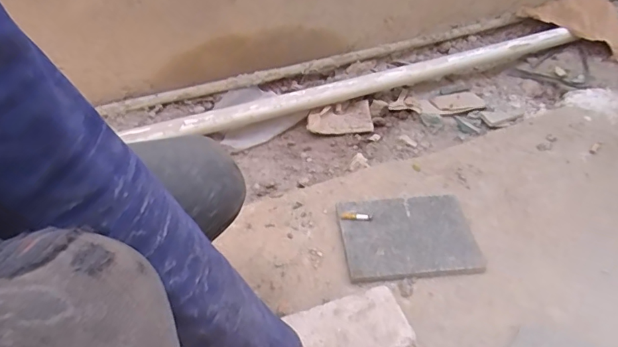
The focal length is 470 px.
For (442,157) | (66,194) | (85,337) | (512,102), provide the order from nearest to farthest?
(85,337)
(66,194)
(442,157)
(512,102)

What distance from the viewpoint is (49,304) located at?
0.165 m

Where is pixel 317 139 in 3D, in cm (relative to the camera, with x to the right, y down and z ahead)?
(1.9, -8.0, 109.2)

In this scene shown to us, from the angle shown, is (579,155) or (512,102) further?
(512,102)

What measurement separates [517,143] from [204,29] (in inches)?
28.21

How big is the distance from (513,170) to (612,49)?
0.647 metres

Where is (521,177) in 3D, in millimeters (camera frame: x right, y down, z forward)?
(397, 8, 879)

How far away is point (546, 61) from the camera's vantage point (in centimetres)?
130.2

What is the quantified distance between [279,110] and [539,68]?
758mm

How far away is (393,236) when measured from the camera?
0.757 m

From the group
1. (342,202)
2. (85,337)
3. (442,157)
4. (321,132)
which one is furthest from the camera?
(321,132)

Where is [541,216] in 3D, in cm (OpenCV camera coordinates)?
(39.3, 7.3, 79.6)

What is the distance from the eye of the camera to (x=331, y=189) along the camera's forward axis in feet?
2.845

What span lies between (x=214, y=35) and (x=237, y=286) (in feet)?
2.876

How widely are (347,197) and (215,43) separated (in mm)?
526

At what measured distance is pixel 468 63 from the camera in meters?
1.257

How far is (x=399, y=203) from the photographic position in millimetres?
800

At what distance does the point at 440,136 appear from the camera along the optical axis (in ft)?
3.551

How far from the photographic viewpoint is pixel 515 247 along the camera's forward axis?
745 mm

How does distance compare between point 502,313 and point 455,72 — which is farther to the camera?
point 455,72

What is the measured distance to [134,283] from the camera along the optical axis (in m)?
0.195

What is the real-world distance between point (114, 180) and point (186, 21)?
0.853m

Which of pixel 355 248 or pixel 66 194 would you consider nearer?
pixel 66 194
